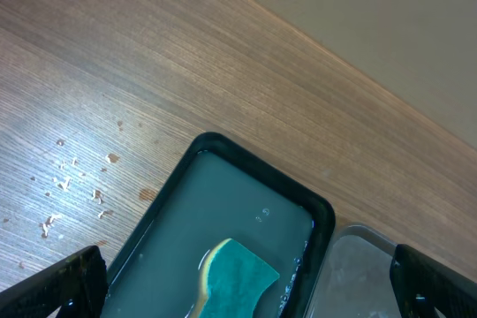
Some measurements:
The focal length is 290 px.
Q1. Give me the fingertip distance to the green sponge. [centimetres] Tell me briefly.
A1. About 20.3 cm.

